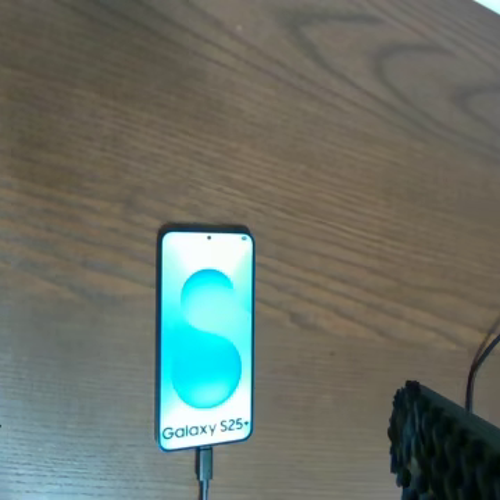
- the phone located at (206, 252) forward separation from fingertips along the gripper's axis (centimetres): 22.7
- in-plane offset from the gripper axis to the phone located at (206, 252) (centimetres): right: 1.0 / down: 7.5
